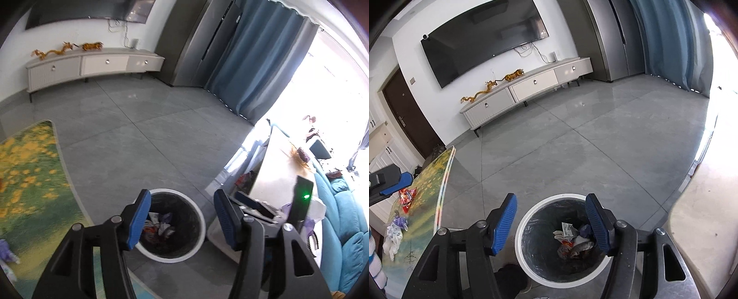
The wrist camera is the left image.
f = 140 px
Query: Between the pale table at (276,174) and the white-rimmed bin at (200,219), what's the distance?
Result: 0.415 m
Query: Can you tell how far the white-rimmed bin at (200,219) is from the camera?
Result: 0.438 m
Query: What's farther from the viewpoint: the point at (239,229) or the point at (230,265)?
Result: the point at (230,265)
